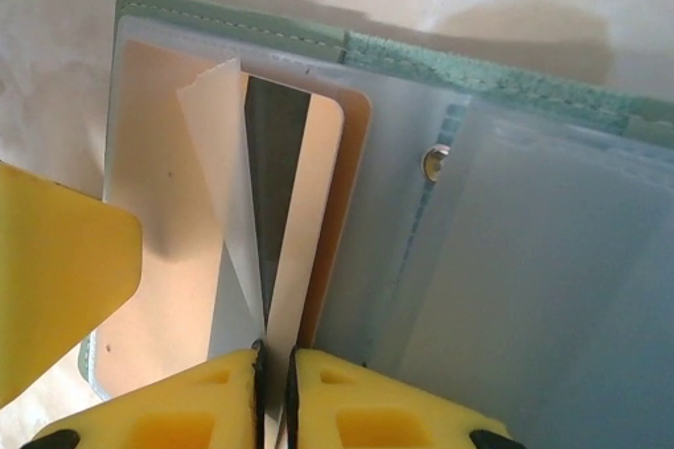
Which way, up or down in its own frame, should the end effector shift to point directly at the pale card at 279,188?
up
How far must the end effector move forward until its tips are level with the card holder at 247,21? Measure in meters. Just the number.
0.040
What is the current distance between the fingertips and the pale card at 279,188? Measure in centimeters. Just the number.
3.4
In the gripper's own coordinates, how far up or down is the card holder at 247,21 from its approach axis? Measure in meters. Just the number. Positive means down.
-0.055
